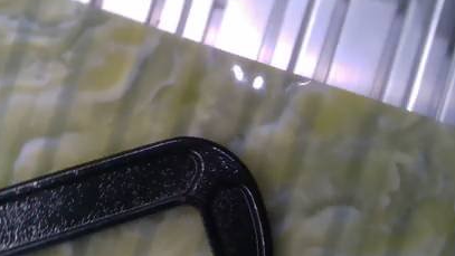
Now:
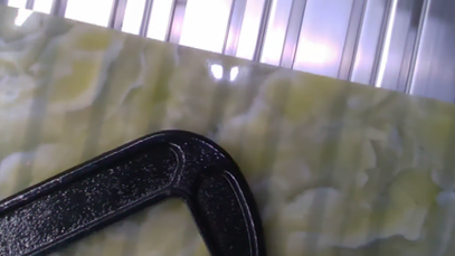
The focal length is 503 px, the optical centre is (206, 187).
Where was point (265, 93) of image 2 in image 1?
[296, 104]
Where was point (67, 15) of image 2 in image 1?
[105, 6]
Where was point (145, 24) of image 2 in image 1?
[183, 23]
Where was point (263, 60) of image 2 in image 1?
[297, 72]
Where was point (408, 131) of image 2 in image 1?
[434, 158]
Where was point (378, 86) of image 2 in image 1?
[409, 110]
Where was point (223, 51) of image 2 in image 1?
[257, 59]
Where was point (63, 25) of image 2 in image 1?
[99, 16]
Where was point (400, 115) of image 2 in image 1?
[428, 142]
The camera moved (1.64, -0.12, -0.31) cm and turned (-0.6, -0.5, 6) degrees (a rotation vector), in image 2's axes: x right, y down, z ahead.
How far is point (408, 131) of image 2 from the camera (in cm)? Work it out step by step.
Match in image 1: (434, 158)
Lens distortion: small
Corrected for the turn = (434, 158) rotated by (0.6, 0.5, -6) degrees = (435, 129)
Shift in x = 435 - 408 = 27 px
Pixels from centre = 435 - 206 = 229 px
Depth = (focal length × move right - pixels from centre × move ahead) / shift = (503 × 1.64 - 229 × (-0.31)) / 27 = (824.92 - (-70.99)) / 27 = 895.91 / 27 = 33.2 cm
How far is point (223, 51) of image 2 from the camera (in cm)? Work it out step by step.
Match in image 1: (257, 59)
Lens distortion: small
Corrected for the turn = (257, 59) rotated by (0.6, 0.5, -6) degrees = (248, 48)
Shift in x = 248 - 223 = 25 px
Pixels from centre = 248 - 206 = 42 px
Depth = (focal length × move right - pixels from centre × move ahead) / shift = (503 × 1.64 - 42 × (-0.31)) / 25 = (824.92 - (-13.02)) / 25 = 837.94 / 25 = 33.5 cm
